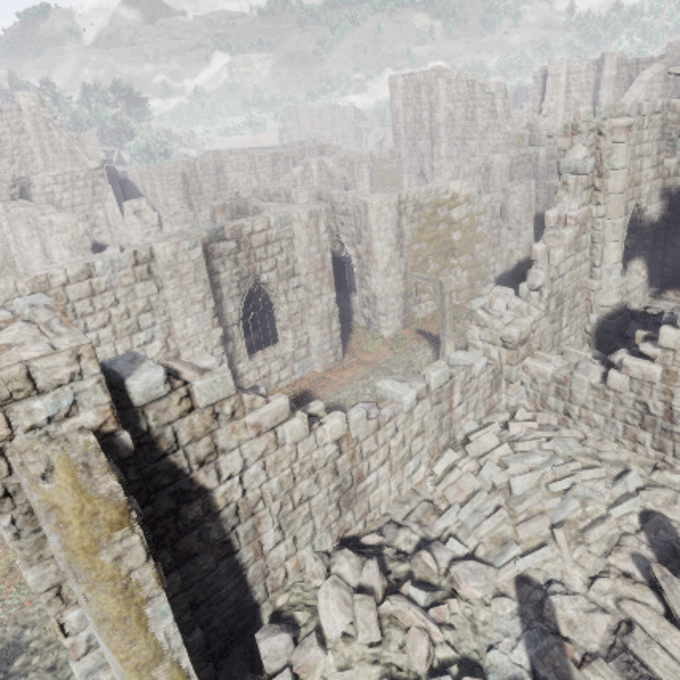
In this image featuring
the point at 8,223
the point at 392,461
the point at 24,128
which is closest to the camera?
the point at 392,461

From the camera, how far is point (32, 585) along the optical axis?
578 cm

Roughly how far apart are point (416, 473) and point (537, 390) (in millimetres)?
3819

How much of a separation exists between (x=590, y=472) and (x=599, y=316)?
6583mm

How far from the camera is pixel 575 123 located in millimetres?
12844

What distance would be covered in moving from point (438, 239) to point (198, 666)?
19.3 metres

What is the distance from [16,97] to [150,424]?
40.3 m

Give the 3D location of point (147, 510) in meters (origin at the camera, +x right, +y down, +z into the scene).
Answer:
(-2.26, 2.01, 6.42)

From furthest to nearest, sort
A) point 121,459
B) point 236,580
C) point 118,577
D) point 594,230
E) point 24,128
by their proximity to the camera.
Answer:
point 24,128 > point 594,230 > point 236,580 > point 121,459 > point 118,577

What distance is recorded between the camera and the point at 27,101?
120 ft

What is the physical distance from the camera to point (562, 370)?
38.0ft

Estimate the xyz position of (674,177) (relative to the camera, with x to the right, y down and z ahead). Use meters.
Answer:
(11.65, -5.66, 16.50)

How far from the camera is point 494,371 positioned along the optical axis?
39.5 ft

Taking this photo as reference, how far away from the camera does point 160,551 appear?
6669 millimetres

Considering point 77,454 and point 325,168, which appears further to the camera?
point 325,168

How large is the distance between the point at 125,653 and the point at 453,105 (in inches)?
1648

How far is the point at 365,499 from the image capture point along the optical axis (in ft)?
32.2

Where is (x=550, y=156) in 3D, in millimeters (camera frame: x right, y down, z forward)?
(14930, -12989, 34213)

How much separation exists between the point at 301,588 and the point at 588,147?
1226 centimetres

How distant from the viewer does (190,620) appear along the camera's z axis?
7.22m

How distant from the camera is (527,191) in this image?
1022 inches

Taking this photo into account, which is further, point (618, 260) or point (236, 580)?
point (618, 260)

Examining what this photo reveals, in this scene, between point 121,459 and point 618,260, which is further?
point 618,260
